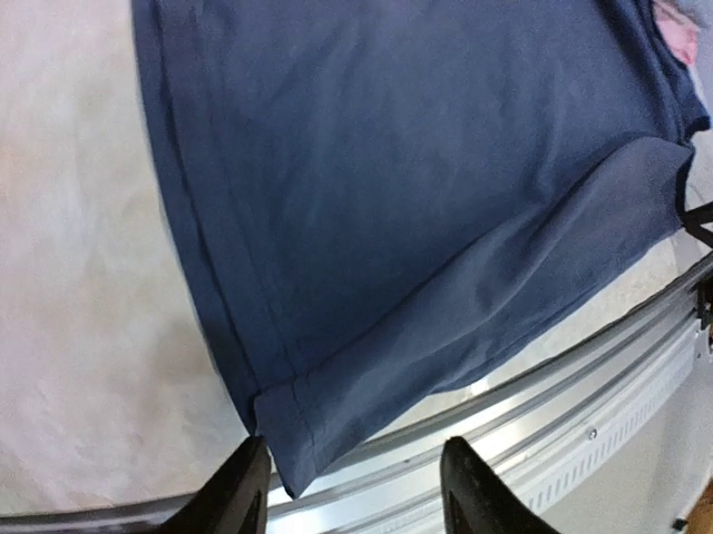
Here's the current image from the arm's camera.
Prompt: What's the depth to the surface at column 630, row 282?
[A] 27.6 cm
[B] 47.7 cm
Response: [A]

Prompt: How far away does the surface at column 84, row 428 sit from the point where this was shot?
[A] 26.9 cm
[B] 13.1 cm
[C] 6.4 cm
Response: [B]

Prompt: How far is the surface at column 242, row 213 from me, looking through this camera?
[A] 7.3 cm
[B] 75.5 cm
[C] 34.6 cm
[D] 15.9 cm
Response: [D]

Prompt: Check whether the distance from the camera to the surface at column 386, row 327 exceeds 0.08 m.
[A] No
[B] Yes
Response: [B]

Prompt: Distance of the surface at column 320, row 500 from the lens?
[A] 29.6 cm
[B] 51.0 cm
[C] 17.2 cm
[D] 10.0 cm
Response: [C]

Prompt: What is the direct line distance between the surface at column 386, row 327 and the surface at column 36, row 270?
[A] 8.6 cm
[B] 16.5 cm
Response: [B]

